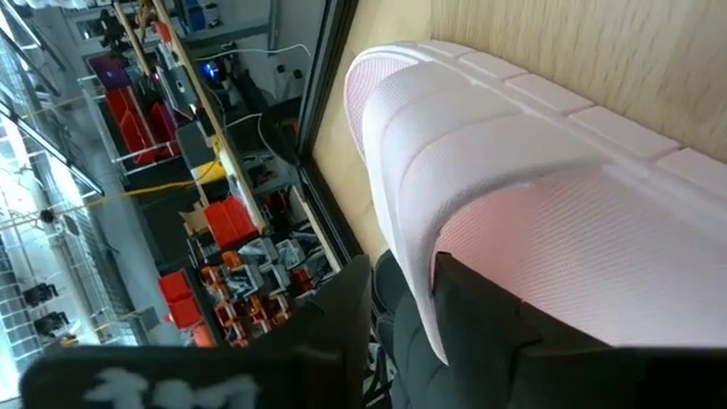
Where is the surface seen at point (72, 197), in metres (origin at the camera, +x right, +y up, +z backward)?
(-3.393, 0.109, -4.203)

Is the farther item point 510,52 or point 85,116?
point 85,116

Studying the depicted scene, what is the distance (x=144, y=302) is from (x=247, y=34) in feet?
11.21

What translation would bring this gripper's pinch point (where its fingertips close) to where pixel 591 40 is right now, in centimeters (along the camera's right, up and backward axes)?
(7.1, 7.9, -2.3)

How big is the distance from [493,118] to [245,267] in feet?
6.41

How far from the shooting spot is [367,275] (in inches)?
3.53

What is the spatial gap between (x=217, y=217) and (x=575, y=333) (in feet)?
7.68

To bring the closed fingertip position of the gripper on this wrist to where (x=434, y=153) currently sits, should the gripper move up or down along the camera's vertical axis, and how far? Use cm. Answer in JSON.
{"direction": "up", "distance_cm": 3.4}

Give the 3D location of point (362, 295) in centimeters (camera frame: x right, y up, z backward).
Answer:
(-0.1, -1.9, -7.7)

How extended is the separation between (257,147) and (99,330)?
297.2cm

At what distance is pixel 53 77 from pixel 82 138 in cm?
76.1

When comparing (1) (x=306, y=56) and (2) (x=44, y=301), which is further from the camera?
(2) (x=44, y=301)

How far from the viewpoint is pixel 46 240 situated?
12.675 feet

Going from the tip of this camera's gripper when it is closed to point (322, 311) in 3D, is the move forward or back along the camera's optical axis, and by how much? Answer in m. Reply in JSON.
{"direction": "back", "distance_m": 0.040}

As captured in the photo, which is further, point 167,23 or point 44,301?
point 44,301

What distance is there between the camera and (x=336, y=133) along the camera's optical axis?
0.41 m

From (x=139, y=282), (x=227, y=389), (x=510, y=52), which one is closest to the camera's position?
(x=227, y=389)

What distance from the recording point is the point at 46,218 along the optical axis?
12.685 feet

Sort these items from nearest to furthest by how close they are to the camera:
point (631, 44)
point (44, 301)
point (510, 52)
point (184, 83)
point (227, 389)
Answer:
point (227, 389) → point (631, 44) → point (510, 52) → point (184, 83) → point (44, 301)

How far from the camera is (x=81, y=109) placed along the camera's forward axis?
431.4 cm

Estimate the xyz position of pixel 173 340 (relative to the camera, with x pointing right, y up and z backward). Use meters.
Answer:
(-2.322, -1.613, -4.400)

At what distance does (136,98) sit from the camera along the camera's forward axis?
14.044ft

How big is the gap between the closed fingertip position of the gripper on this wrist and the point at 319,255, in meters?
2.01

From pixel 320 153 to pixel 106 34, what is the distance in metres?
4.00

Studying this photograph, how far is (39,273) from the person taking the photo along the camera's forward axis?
370.7cm

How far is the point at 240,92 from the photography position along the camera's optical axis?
266.8 centimetres

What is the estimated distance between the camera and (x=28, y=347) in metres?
3.13
